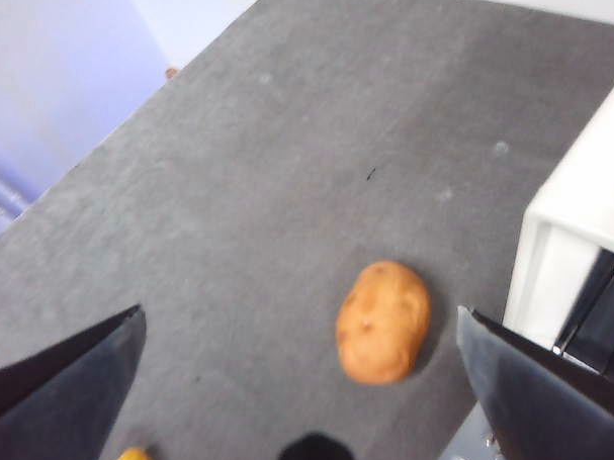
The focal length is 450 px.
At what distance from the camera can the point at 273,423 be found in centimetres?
34.1

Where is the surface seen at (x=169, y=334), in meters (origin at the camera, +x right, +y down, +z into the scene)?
(-0.121, 0.092, 0.404)

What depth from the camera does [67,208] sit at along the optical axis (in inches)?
20.67

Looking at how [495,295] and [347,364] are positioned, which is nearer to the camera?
[347,364]

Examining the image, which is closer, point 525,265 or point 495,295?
point 525,265

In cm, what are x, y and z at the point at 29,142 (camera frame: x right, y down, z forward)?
(-66.0, -21.0, 109.6)

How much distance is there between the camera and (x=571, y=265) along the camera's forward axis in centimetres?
18.6

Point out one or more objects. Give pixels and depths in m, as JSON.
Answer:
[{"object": "potato", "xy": [383, 319], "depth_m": 0.307}]

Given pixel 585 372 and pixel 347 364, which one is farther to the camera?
pixel 347 364

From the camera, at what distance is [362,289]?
325 mm

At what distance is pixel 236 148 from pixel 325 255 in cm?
18.1

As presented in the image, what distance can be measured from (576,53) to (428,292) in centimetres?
30.1

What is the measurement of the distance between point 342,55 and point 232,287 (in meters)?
0.316

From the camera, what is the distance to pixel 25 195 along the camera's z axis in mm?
1139

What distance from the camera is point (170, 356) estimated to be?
39.2 centimetres

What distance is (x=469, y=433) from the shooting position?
265 millimetres

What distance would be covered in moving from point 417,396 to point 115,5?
1132mm

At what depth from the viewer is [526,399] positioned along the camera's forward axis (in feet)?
0.330
